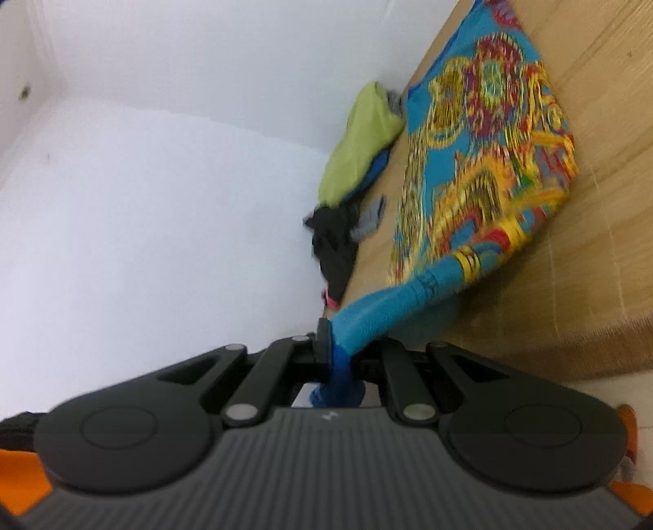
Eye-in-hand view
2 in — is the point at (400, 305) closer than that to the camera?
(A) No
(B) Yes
A
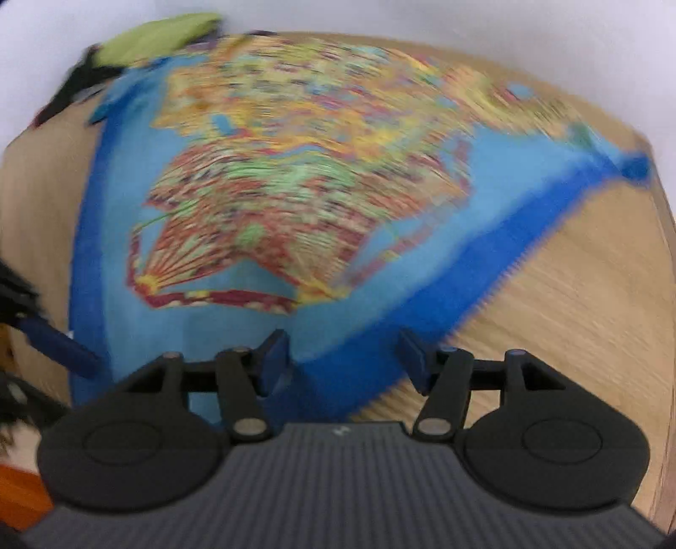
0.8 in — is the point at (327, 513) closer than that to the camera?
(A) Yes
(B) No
B
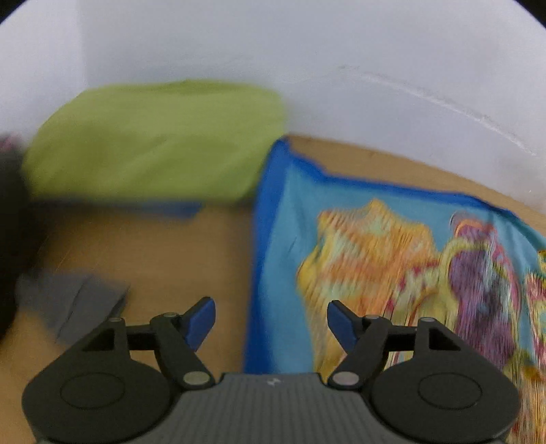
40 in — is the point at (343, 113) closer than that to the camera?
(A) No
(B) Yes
B
